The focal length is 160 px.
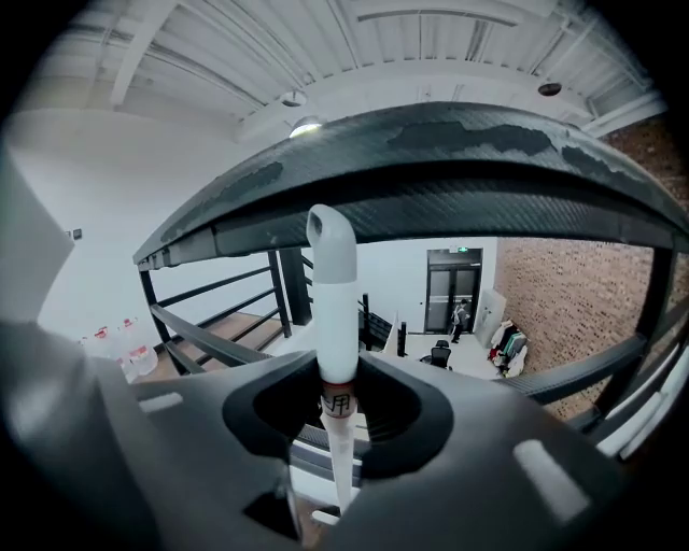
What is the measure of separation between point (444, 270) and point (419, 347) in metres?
2.769

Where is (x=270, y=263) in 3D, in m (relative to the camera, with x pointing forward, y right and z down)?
(1.226, -0.567, -0.071)

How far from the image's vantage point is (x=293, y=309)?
1517 millimetres

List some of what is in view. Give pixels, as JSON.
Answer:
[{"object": "black railing", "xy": [453, 182]}]

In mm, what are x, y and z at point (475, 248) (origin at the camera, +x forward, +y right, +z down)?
(4368, 4290, -775)

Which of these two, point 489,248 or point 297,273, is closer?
point 297,273

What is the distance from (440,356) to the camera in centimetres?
339.5

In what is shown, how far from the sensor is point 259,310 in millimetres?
2597

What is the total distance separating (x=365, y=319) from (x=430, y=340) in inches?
113.38

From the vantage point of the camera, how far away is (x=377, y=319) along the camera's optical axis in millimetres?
5507

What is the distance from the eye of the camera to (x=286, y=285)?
147.3cm

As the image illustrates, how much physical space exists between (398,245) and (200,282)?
4994 mm

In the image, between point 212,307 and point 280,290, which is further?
point 212,307

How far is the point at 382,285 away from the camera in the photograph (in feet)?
17.929

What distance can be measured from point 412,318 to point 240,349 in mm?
6107

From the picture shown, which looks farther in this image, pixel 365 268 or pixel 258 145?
pixel 365 268

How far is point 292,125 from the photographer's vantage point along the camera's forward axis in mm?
2201

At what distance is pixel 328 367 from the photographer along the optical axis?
0.096 meters
